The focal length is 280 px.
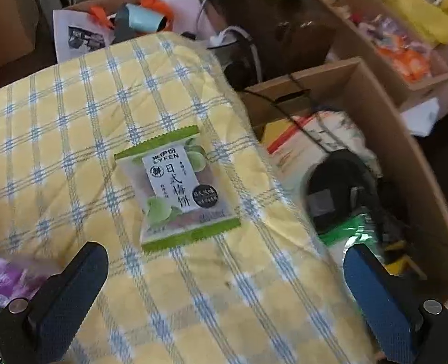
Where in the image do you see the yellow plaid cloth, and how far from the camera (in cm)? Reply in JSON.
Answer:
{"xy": [52, 143], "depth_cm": 20.7}

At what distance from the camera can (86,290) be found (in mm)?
88

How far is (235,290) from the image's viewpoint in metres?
0.170

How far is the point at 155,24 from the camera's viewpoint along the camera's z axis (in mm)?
517

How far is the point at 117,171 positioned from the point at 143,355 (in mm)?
130

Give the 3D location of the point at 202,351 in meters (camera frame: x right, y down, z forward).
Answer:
(-0.013, 0.104, 0.152)

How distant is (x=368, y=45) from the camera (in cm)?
45.8

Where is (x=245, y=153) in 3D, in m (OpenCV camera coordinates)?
(0.016, -0.022, 0.213)

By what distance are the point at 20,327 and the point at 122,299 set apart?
0.111 metres

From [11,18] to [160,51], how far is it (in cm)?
46.8

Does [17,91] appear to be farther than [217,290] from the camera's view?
Yes

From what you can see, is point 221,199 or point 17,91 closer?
point 221,199

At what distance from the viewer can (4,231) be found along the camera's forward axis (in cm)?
16.9

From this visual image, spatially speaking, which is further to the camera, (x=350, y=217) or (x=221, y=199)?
(x=350, y=217)

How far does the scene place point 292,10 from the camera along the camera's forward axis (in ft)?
1.171

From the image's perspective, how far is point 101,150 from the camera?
0.682 feet

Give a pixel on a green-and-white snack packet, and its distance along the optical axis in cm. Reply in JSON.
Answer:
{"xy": [177, 190], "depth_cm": 18.2}

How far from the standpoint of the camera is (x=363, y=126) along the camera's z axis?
1.363 ft

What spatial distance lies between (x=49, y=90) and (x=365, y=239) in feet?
1.410
